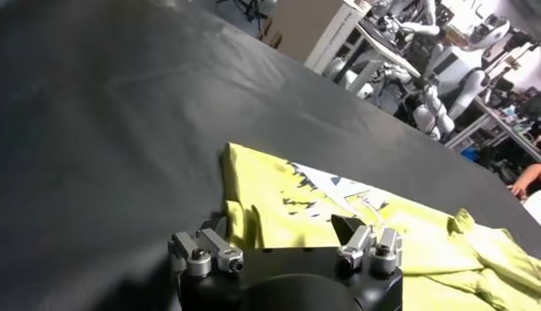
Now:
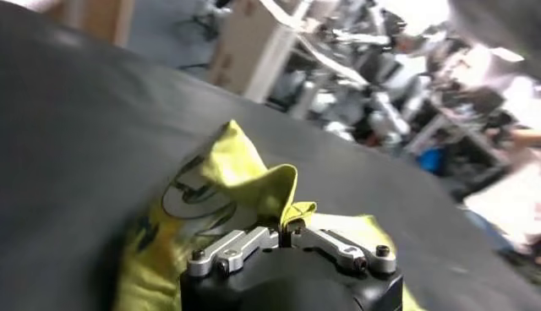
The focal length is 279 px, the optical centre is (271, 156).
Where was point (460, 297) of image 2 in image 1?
out of view
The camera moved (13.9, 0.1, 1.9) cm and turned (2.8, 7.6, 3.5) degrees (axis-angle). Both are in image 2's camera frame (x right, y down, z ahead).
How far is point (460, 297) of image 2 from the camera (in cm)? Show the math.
In image 1: out of view, so can't triangulate
Estimated depth ≈ 59.5 cm
